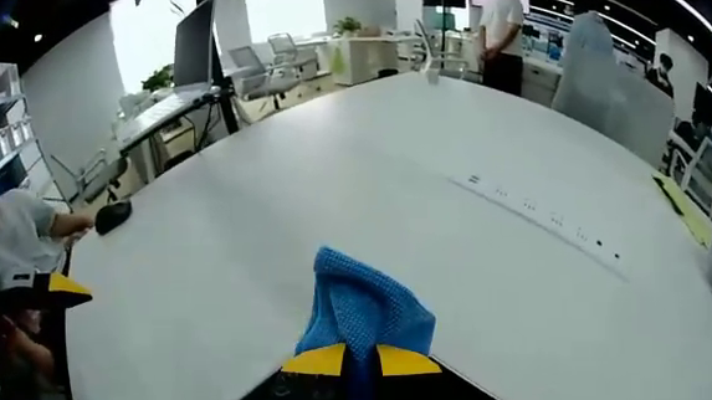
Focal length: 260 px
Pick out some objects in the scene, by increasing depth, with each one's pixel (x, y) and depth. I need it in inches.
- green potted plant: [160, 78], 67.2 in
- gray office chair: [257, 81], 86.5 in
- green potted plant: [347, 26], 118.0 in
- gray office chair: [285, 50], 118.6 in
- white desk: [352, 60], 119.7 in

